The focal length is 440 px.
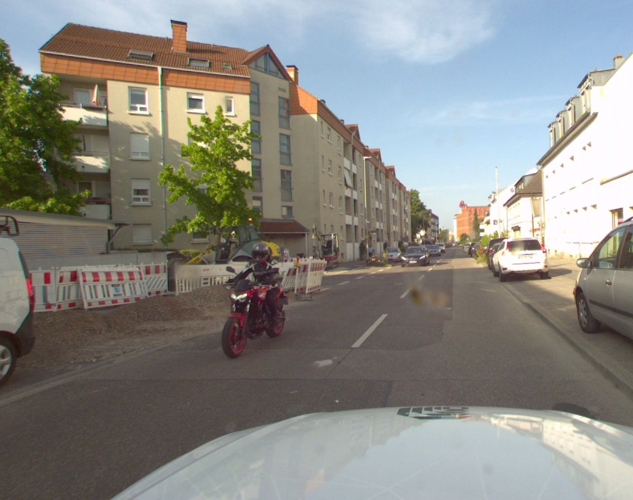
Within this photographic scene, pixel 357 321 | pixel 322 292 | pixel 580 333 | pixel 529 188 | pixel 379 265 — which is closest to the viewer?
pixel 580 333

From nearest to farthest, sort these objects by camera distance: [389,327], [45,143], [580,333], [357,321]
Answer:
1. [580,333]
2. [389,327]
3. [357,321]
4. [45,143]

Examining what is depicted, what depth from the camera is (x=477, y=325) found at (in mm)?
7577

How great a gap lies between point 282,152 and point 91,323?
29158mm

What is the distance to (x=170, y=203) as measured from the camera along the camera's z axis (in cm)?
3046

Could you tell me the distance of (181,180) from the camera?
83.4ft

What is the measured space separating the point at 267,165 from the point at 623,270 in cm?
3156

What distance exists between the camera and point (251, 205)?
1235 inches

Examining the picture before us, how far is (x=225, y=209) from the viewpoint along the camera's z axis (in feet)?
89.6

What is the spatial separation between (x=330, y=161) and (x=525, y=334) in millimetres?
33579

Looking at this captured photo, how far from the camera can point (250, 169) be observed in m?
31.3

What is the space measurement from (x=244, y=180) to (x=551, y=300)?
21.3m

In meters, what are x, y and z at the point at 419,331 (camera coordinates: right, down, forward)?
(1.79, 1.39, 7.33)

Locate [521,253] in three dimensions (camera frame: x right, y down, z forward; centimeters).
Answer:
(753, 15, 1478)

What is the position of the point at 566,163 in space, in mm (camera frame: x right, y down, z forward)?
(15786, -5401, 24669)

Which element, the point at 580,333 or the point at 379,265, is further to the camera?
the point at 379,265

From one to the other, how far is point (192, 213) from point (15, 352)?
25.0 m

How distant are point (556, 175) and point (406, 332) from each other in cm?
2645

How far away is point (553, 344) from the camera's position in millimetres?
5886

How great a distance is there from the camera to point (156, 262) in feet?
57.6

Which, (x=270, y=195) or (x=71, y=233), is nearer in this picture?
(x=71, y=233)

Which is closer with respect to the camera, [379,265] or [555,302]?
[555,302]

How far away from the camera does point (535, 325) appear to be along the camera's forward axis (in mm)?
7290
